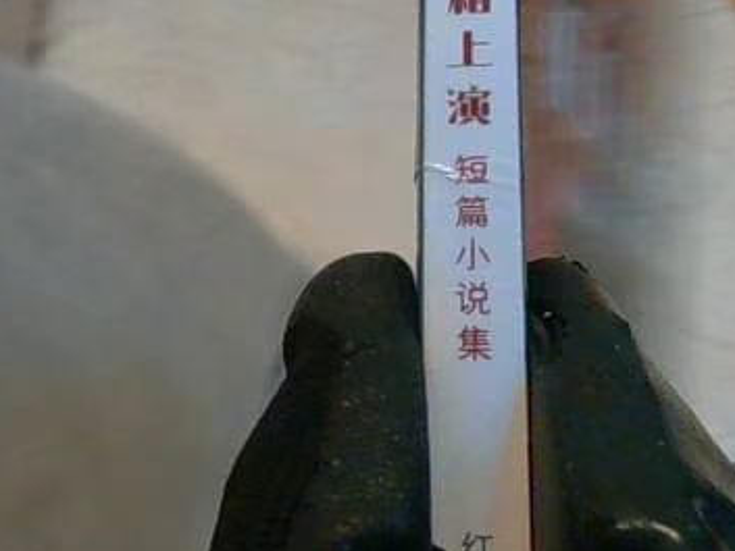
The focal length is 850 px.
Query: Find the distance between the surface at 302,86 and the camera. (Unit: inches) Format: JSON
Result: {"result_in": 28.0}
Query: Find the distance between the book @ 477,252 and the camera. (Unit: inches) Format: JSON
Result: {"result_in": 3.2}
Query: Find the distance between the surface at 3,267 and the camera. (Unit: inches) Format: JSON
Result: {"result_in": 10.3}
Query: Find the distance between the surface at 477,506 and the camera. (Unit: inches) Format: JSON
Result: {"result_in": 3.0}
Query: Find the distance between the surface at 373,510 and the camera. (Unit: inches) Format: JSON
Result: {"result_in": 2.4}
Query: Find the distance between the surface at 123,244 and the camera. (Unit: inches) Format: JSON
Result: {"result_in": 11.9}
